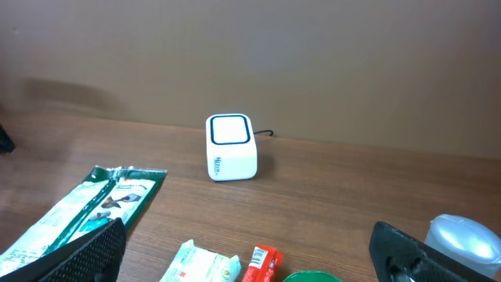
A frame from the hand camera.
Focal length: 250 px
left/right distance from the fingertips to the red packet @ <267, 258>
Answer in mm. 20 millimeters right to line up with the red packet @ <267, 258>.
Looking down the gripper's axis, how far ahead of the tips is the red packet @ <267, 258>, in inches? That'd be 4.8 inches.
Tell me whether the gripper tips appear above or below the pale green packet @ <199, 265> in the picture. The gripper tips appear above the pale green packet @ <199, 265> in the picture.
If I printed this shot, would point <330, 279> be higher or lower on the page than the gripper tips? In the shot, point <330, 279> appears lower than the gripper tips.
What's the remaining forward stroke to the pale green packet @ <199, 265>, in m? Looks like 0.113 meters.
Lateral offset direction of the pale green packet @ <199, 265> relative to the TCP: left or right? Left, I think.
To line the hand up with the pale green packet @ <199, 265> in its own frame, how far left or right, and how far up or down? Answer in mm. Aligning the claw with the pale green packet @ <199, 265> in the gripper frame takes 52 millimeters left and 157 millimeters down.
